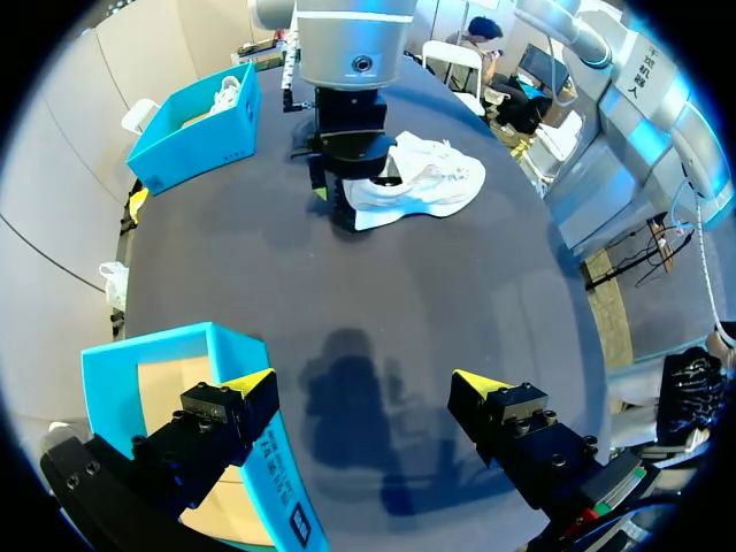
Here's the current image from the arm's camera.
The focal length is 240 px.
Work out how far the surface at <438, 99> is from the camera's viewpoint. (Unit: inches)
22.9 in.

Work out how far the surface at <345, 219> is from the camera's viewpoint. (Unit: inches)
15.6 in.

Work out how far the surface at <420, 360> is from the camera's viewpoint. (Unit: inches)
12.8 in.

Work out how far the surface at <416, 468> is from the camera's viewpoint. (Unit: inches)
10.5 in.

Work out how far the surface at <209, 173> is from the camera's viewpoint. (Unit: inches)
17.2 in.

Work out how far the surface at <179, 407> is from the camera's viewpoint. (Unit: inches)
10.5 in.

